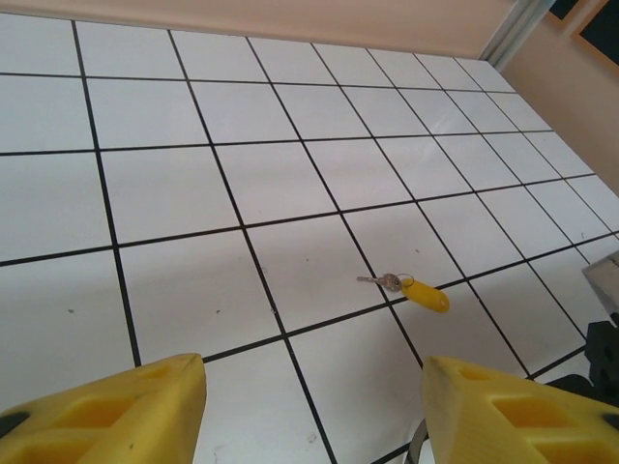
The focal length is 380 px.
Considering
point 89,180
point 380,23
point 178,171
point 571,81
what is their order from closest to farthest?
point 89,180 → point 178,171 → point 380,23 → point 571,81

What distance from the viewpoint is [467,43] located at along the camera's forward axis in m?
0.737

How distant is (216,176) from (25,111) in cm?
16.8

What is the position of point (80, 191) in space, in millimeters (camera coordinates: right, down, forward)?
(-178, -33, 297)

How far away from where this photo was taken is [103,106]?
355 mm

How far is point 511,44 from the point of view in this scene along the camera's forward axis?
0.741 m

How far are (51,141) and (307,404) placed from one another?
0.960 feet

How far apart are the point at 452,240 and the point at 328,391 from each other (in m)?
0.219

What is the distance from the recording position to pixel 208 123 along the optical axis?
15.28 inches

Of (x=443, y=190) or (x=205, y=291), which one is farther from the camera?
(x=443, y=190)

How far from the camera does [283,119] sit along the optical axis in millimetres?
430

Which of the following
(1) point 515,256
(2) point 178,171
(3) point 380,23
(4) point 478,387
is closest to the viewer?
(4) point 478,387

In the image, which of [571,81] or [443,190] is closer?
[443,190]

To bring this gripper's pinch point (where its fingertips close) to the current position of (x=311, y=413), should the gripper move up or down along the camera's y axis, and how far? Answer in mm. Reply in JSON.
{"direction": "down", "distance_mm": 86}

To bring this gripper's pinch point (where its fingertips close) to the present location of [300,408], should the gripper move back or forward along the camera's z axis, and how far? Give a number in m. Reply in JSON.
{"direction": "forward", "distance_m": 0.162}

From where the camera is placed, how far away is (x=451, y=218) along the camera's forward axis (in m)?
0.423

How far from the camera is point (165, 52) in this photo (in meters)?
0.433

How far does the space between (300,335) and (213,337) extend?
64 mm

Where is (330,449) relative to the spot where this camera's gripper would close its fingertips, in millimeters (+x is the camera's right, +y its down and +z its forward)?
(13, 106, 154)

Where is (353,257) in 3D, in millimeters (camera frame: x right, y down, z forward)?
(41, 21, 346)

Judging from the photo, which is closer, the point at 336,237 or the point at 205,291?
the point at 205,291

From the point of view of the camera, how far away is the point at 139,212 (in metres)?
0.303

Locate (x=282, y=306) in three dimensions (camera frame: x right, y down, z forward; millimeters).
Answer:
(-19, 56, 296)

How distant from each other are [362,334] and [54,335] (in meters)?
0.212

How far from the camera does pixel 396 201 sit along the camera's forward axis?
41.0 centimetres

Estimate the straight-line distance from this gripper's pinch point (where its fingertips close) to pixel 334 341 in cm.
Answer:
20.5

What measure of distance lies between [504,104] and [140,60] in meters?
0.567
